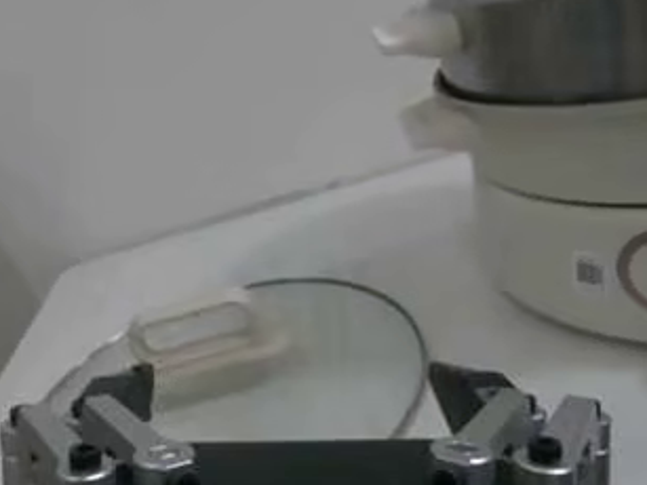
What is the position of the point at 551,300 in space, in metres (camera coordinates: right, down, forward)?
(0.131, 0.033, 0.418)

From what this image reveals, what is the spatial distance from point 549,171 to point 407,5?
0.400 metres

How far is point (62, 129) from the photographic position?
2.387 ft

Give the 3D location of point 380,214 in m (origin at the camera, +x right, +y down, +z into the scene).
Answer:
(0.054, -0.028, 0.682)

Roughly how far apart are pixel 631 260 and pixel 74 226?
59.7 cm

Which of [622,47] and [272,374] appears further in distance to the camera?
[272,374]

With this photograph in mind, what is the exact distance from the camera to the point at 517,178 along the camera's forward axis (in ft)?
1.314

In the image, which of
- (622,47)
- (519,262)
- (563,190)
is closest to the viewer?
(622,47)

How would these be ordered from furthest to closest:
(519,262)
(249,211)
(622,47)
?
(249,211) → (519,262) → (622,47)

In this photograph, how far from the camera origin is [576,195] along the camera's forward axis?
376 millimetres

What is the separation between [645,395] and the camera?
0.373m

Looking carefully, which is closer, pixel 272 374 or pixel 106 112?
pixel 272 374

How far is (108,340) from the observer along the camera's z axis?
1.907 feet

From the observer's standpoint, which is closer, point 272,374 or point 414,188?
point 272,374

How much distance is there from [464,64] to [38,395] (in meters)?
0.395

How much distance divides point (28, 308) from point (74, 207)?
144 mm

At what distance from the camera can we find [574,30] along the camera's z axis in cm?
33.2

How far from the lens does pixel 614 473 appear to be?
1.096 feet

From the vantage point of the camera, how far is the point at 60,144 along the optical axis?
2.408 ft

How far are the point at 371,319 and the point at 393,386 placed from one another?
81 mm

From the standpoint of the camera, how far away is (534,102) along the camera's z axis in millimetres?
364

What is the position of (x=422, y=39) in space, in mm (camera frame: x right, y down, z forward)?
(57, -118, 403)

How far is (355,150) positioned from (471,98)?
0.375m
